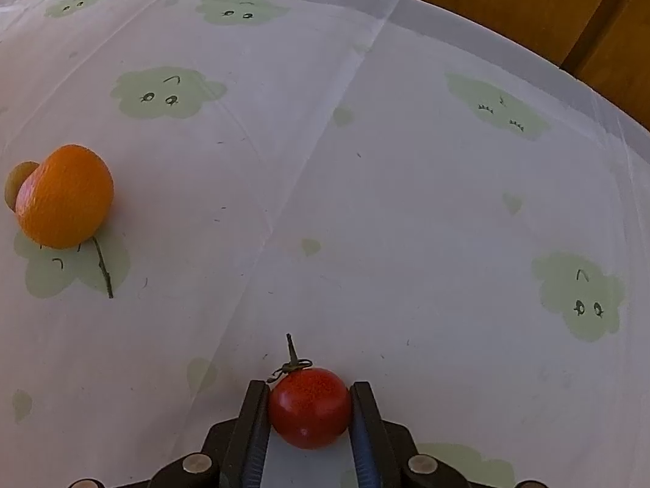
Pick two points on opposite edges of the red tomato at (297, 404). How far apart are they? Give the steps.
Real span: about 2.4 cm
Edge pixels: (275, 431), (327, 369)
Span in the image = sqrt((327 - 275)^2 + (431 - 369)^2) = 81 px
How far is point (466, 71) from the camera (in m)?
0.191
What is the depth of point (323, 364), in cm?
12.7
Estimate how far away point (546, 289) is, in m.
0.145
